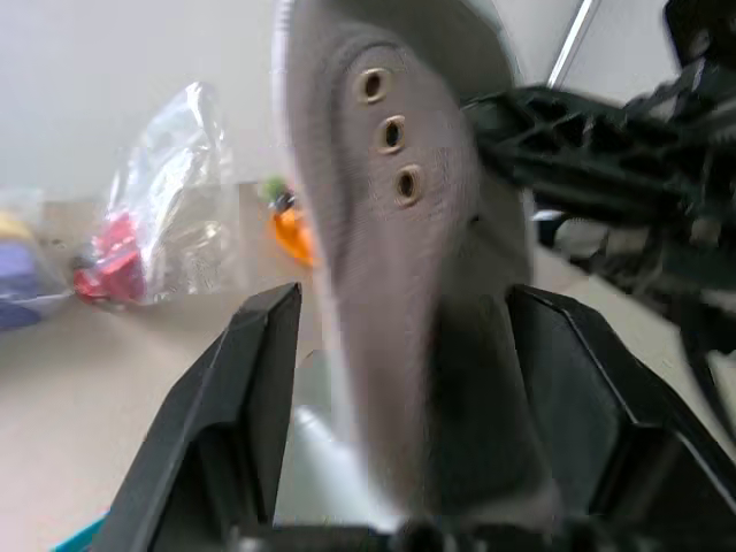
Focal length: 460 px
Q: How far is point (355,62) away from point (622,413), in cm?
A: About 8.1cm
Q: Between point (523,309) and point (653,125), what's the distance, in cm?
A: About 5.8cm
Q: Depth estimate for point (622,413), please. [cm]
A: About 6.2cm
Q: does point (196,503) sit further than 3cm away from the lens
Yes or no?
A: Yes
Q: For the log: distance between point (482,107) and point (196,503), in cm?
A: About 10.1cm
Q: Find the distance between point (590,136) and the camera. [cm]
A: About 10.7cm
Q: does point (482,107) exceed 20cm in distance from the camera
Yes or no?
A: No
